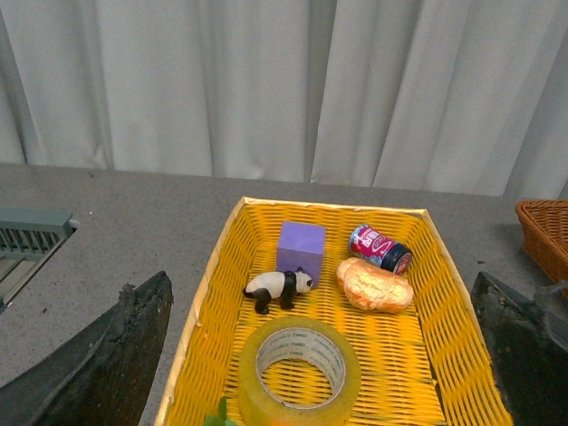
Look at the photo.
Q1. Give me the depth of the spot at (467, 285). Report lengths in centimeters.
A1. Approximately 51.0 cm

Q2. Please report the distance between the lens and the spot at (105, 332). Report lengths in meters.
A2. Approximately 0.072 m

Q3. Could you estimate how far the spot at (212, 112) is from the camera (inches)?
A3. Approximately 26.8 in

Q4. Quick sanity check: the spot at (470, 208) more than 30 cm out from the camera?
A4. Yes

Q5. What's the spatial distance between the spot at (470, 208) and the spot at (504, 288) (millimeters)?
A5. Approximately 675 mm

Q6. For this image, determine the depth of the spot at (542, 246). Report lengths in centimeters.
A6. Approximately 52.5 cm

